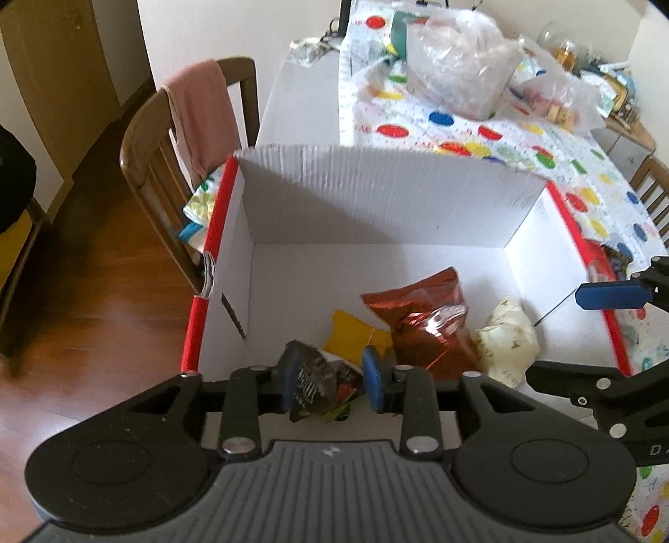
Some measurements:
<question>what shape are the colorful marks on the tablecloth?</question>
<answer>round dots</answer>
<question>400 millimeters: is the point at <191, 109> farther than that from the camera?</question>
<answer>Yep</answer>
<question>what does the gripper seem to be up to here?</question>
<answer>it looks like it's picking up or placing packets in a box.</answer>
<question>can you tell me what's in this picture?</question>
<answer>a black gripper is held over an open white box with red edges that has a few shiny packets inside, next to a wooden chair and a table with a colorful dotted cloth.</answer>
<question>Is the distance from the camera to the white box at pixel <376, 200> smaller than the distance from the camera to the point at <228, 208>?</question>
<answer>Nope</answer>
